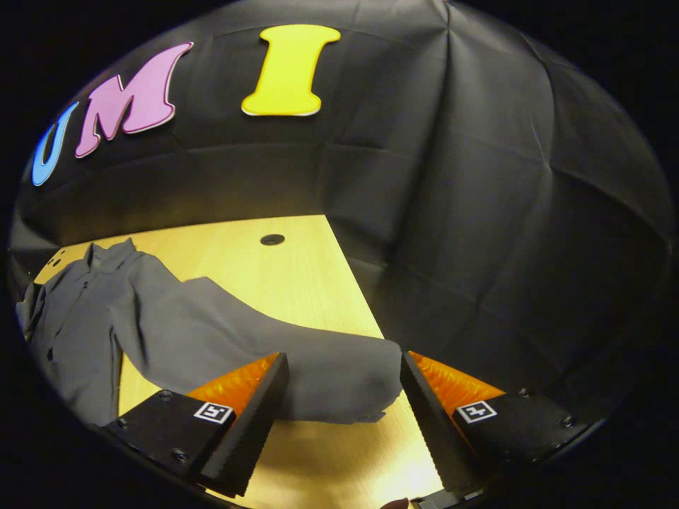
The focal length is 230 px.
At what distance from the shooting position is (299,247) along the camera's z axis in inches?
17.43

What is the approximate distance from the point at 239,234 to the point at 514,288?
0.61 meters

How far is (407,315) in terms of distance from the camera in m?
0.58

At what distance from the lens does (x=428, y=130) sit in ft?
1.48

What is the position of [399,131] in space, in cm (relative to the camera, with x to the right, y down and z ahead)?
(14.3, -33.3, 45.5)

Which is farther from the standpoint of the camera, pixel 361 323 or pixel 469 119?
pixel 469 119

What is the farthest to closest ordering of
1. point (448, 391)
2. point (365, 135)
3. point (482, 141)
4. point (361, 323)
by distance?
point (365, 135), point (482, 141), point (361, 323), point (448, 391)

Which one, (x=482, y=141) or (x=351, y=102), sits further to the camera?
(x=351, y=102)

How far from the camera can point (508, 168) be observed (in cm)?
31.7

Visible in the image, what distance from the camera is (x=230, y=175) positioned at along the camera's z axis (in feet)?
1.48

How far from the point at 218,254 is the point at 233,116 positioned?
1.084ft

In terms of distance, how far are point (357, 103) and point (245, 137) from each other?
0.840 feet

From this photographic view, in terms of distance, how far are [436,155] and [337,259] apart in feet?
1.18

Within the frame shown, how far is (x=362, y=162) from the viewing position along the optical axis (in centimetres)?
50.2

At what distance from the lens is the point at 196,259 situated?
0.38m

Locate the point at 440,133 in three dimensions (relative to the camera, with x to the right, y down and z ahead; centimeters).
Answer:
(23.5, -32.3, 42.4)

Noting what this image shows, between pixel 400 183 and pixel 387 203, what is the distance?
68mm

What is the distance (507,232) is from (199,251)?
619mm

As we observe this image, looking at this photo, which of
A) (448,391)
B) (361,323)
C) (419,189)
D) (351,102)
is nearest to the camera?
(448,391)

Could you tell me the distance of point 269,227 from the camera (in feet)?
1.69

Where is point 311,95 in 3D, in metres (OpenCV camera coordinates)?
(-0.058, -0.373, 0.358)

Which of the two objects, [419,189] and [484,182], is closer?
[484,182]

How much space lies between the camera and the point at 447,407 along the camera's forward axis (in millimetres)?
68
